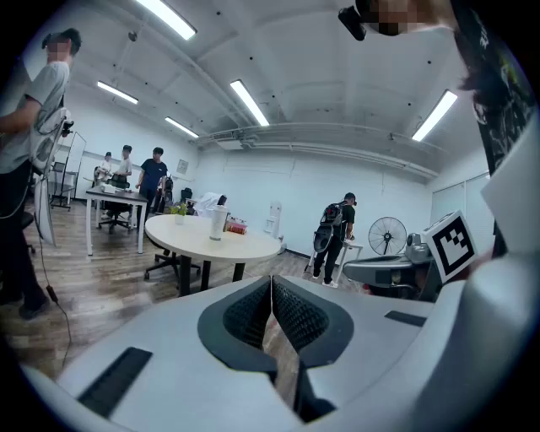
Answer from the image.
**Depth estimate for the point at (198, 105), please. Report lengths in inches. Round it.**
110

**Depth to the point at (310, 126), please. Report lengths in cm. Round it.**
308

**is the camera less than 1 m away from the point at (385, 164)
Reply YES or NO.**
NO

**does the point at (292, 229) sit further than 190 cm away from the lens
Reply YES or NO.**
YES

